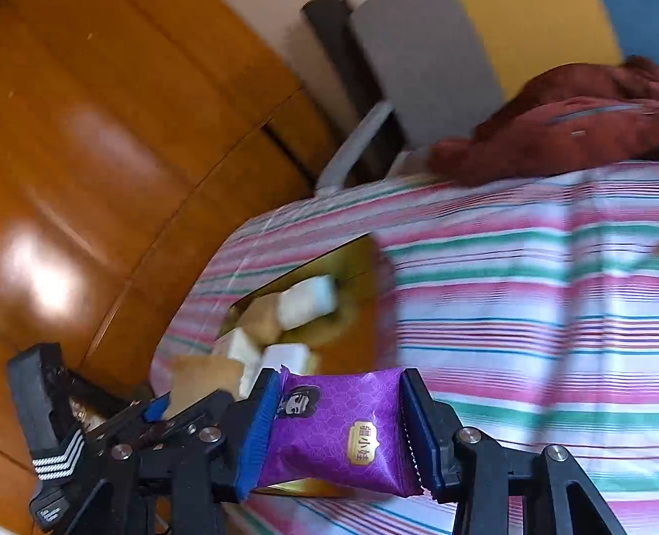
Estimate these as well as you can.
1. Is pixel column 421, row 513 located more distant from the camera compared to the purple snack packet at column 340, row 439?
yes
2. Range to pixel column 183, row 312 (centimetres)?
76.2 centimetres
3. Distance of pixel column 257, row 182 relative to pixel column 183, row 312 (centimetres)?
59.0 centimetres
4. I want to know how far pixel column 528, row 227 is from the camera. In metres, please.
0.271 metres
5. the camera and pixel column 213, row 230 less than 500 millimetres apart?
no
